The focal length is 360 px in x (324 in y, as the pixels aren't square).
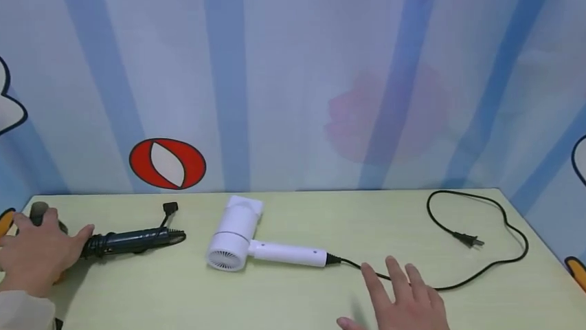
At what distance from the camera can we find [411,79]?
60.3 cm

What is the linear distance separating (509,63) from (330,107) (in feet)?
1.013

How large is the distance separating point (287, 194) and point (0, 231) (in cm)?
52.0

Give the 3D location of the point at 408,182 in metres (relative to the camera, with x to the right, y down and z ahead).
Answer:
(0.256, 0.043, 0.790)

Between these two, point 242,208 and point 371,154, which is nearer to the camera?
point 242,208

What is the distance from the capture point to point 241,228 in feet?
1.964

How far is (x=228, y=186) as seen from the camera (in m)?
0.739

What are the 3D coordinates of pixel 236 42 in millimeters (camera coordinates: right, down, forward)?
(-84, -201, 540)

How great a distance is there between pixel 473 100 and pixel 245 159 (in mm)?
436

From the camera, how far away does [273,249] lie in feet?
1.907

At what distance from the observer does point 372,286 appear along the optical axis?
447 millimetres

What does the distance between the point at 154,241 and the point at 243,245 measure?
15.7 centimetres

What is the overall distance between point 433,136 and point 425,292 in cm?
37.0

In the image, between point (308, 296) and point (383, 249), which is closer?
point (308, 296)

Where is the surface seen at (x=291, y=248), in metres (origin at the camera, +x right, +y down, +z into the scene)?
(-0.003, 0.154, 0.587)

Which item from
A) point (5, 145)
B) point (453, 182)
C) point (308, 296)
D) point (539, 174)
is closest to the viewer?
point (308, 296)

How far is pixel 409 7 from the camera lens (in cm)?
52.5

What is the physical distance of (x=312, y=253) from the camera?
1.939ft

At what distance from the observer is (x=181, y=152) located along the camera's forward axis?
669 millimetres

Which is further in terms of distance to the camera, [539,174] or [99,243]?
[539,174]

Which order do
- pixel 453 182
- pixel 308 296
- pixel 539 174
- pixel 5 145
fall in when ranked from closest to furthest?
pixel 308 296 < pixel 5 145 < pixel 539 174 < pixel 453 182

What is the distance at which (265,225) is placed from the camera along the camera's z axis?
66.6cm

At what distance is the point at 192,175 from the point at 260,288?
290 millimetres
